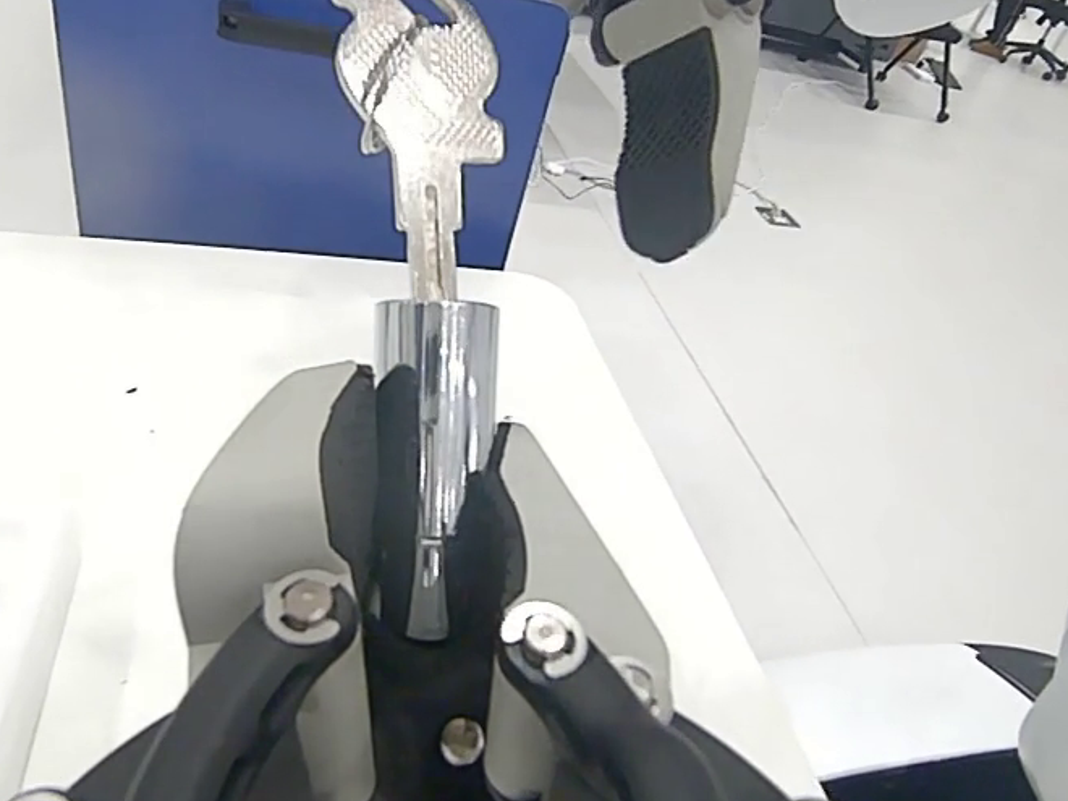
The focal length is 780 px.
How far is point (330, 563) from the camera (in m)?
0.096
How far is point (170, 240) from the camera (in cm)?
71.1
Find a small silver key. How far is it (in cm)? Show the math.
Location: (419, 80)
Endpoints: (362, 139), (488, 96)
Apparent span = √((488 - 362)² + (139 - 96)²) = 133 px
Actual span ≈ 2.2 cm
Depth = focal length × actual span / apparent span = 780 × 2.2 / 133 = 12.9 cm
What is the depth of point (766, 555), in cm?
138.5
